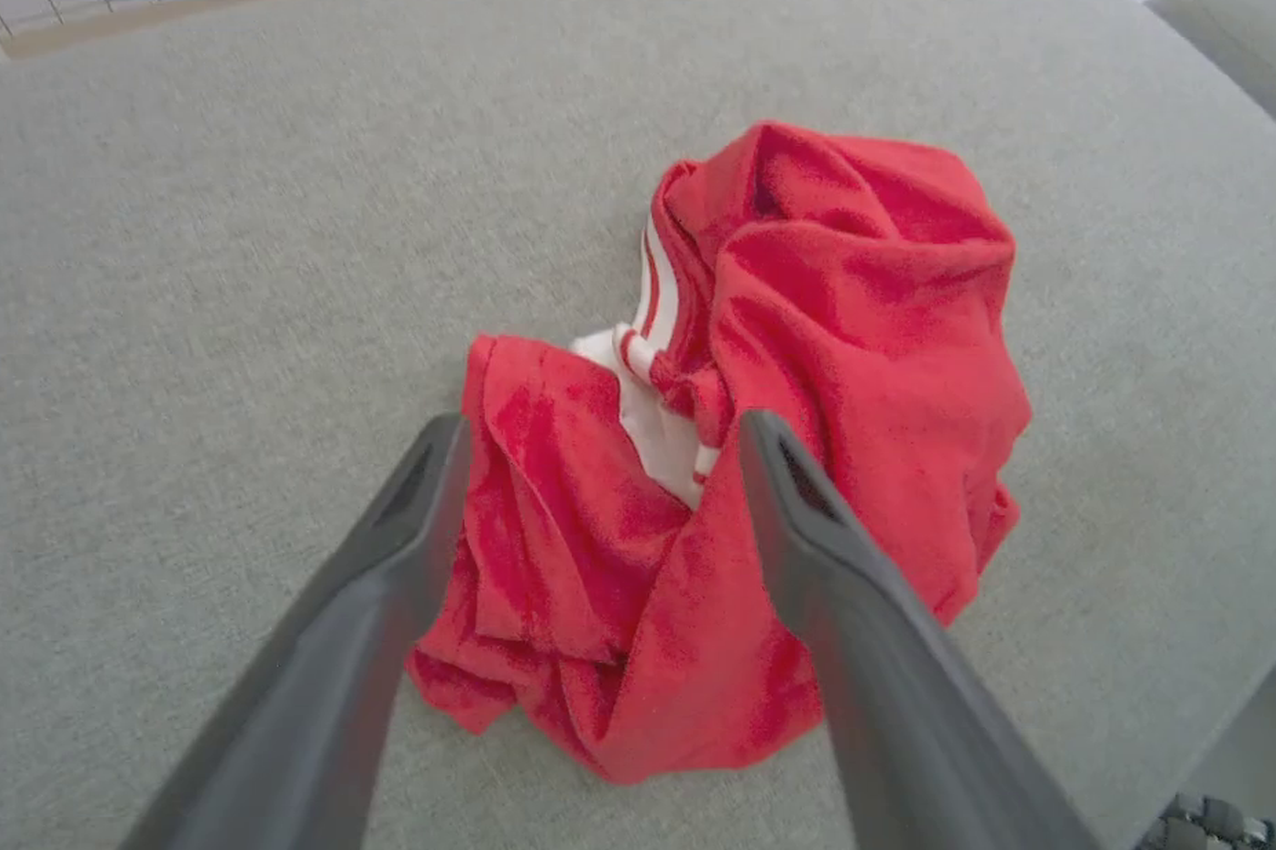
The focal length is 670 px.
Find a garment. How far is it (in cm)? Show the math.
Location: (844, 313)
Endpoints: (675, 771), (804, 128)
Apparent size = √((804 - 675)² + (771 - 128)²) = 656 px
Actual size ≈ 19.2 cm
Depth = focal length · actual size / apparent size = 670 · 19.2 / 656 = 19.6 cm
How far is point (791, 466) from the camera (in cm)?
9.2
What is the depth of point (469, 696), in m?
0.178
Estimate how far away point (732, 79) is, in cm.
32.7
